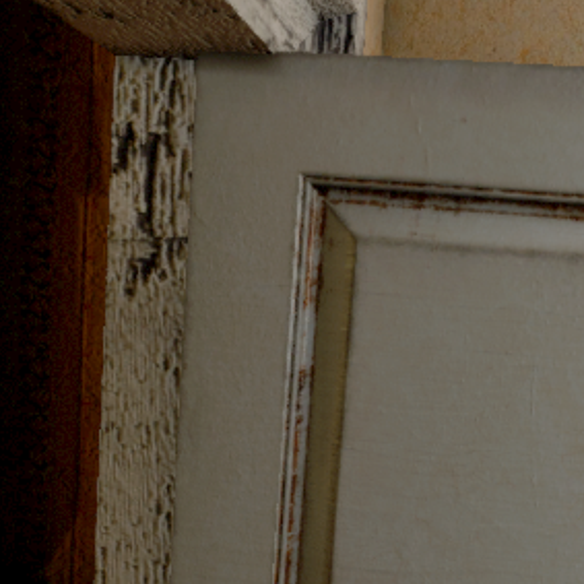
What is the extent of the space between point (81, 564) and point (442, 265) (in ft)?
4.27

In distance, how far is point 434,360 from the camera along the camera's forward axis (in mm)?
789

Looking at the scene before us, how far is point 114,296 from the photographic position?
959 millimetres

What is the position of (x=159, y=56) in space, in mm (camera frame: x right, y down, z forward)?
(-155, -294, 943)

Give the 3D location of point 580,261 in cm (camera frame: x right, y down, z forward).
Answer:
(34, -4, 74)

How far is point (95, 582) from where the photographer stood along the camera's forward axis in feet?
3.15

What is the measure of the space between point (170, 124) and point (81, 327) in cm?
85

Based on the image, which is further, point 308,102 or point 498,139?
point 308,102

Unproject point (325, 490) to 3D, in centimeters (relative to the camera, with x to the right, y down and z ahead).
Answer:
(4, 26, 84)

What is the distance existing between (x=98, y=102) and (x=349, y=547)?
48.4 inches

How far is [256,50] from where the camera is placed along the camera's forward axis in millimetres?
861

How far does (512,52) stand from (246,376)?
951 millimetres

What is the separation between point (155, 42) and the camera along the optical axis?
89 cm

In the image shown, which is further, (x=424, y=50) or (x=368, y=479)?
(x=424, y=50)

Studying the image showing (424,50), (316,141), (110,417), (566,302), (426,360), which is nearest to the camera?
(566,302)

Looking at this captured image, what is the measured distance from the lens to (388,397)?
81 cm

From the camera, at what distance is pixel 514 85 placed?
77cm

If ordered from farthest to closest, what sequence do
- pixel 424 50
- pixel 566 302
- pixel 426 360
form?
1. pixel 424 50
2. pixel 426 360
3. pixel 566 302

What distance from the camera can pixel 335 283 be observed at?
0.84 meters

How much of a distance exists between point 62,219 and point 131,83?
2.63ft

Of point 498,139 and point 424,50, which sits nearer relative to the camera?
point 498,139

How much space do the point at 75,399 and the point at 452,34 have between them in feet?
3.88

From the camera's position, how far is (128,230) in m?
0.96
